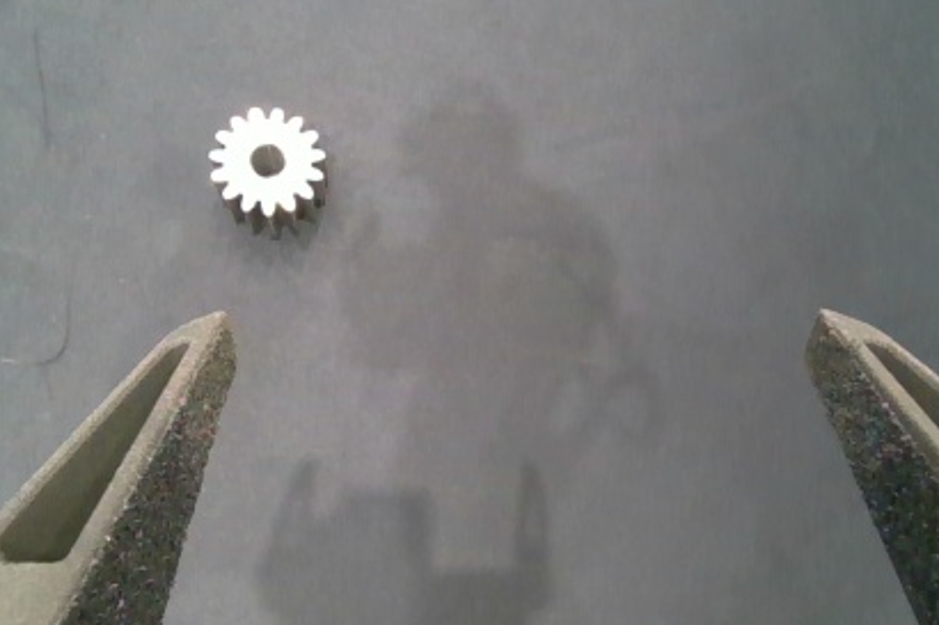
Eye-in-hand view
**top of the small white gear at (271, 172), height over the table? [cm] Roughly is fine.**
3

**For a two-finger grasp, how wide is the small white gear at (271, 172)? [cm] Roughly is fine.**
5

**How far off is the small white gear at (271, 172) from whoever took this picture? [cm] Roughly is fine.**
34

